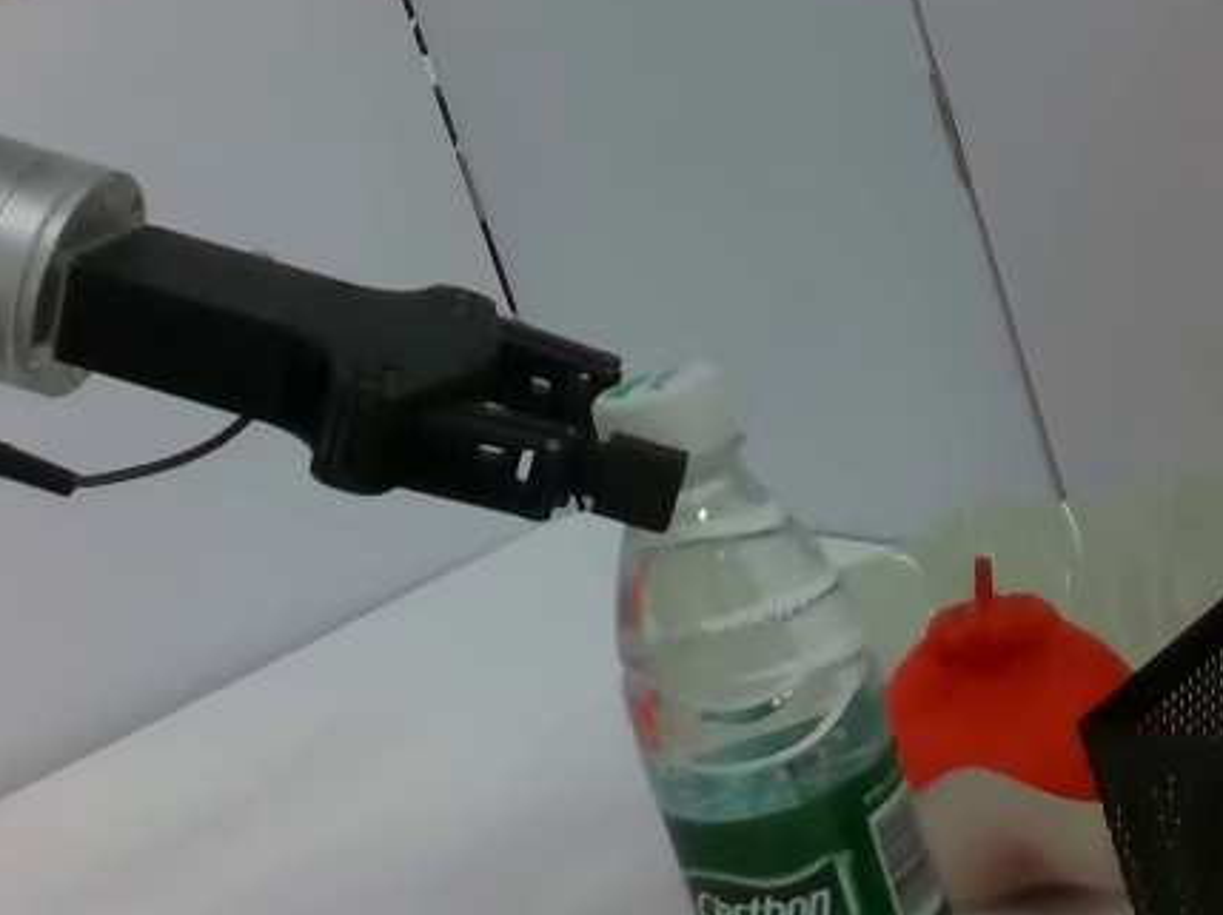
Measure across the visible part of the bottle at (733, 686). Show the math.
True span ≈ 5.9 cm
Opposite edges: (630, 717), (865, 648)
Span in pixels = √((865 - 630)² + (717 - 648)²) = 245 px
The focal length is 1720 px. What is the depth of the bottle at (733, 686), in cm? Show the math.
Depth = focal length × true span / span in pixels = 1720 × 5.9 / 245 = 41.4 cm
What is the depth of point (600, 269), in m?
0.920
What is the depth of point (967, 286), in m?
0.688
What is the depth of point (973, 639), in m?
0.490
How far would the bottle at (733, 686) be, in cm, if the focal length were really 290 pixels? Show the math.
Depth = focal length × true span / span in pixels = 290 × 5.9 / 245 = 7.0 cm
